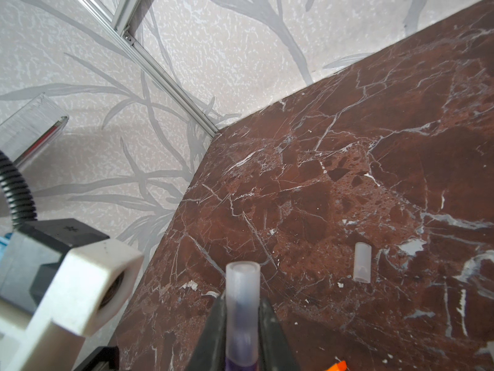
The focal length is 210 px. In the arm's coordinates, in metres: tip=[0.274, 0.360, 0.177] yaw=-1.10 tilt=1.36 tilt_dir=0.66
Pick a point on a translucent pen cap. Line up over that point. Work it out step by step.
Translucent pen cap: at (241, 294)
Going straight down, the gripper lands at: (367, 365)
Error right in the image: about 0.009 m (as if seen from straight overhead; perspective puts the point's pixel left of the landing spot)
Error up in the image: about -0.001 m
Image right, in the arm's axes = (cos(yaw), sin(yaw)) = (cos(-1.10), sin(-1.10)) = (0.454, -0.891)
Image up, in the arm's axes = (-sin(yaw), cos(yaw)) = (0.891, 0.454)
Move = error right * image right + error up * image up = 0.009 * (0.454, -0.891) + (-0.001) * (0.891, 0.454) = (0.003, -0.008) m
Goal = tip + move = (0.274, 0.360) + (0.003, -0.008) = (0.277, 0.352) m
Distance to move = sqrt(0.003^2 + (-0.008)^2) = 0.009 m
Lined up to begin with (within 0.02 m)? 0.009 < 0.02, so yes
